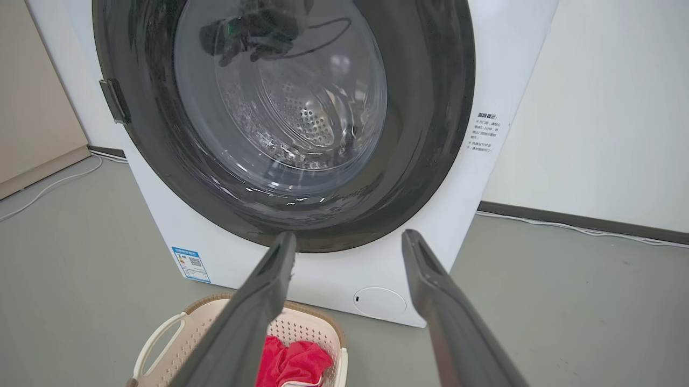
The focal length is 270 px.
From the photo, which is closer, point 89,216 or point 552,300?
point 552,300

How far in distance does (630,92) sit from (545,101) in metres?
0.184

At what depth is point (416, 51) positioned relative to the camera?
0.875 ft

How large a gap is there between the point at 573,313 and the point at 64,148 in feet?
6.303

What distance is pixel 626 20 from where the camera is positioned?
0.505 meters

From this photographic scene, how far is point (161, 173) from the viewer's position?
1.429ft

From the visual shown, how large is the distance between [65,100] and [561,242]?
6.423 feet

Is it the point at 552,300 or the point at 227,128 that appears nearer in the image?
the point at 227,128

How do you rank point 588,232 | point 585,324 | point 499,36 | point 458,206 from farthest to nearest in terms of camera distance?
point 588,232 → point 585,324 → point 458,206 → point 499,36

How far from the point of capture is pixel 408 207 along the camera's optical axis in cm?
36.2

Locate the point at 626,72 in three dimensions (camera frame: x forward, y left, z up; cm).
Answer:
(55.9, -64.5, 28.0)

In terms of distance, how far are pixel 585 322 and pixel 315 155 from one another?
28.55 inches

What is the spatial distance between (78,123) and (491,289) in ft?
5.728

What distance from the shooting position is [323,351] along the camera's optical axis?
1.528ft

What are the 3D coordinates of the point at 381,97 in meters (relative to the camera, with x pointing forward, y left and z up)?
(0.323, -0.048, 0.120)

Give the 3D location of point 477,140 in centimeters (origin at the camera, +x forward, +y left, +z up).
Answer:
(31.5, -16.2, 6.6)

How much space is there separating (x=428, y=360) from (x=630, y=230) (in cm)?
80.8

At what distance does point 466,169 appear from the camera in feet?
1.120

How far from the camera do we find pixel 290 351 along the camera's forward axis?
1.587ft

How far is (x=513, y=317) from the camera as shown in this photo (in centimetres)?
60.2

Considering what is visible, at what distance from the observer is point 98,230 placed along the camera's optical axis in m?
0.836

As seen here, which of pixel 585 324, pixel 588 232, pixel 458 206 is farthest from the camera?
pixel 588 232

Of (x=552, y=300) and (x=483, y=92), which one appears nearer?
(x=483, y=92)
